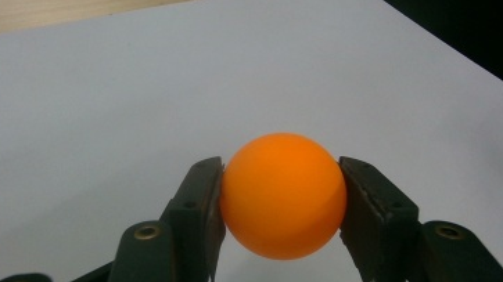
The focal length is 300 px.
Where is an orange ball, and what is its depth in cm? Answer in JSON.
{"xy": [284, 190], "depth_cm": 7.2}
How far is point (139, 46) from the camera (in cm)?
26.8
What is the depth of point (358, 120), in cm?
28.7
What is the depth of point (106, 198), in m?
0.183
